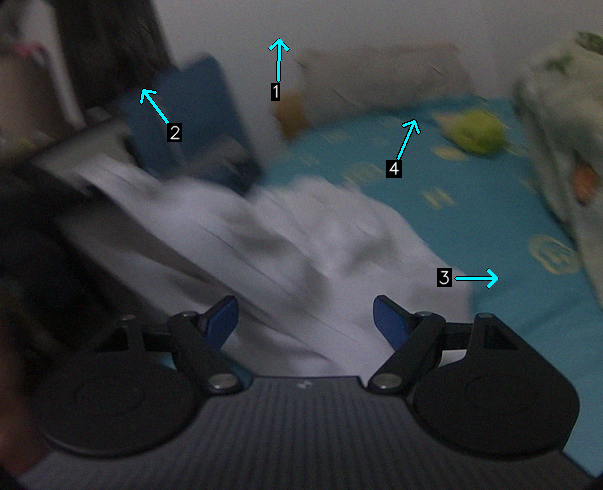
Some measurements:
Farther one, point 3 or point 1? point 1
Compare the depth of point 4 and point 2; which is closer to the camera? point 4
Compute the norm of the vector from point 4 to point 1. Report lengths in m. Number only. 0.735
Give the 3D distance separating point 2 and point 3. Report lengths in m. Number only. 1.794
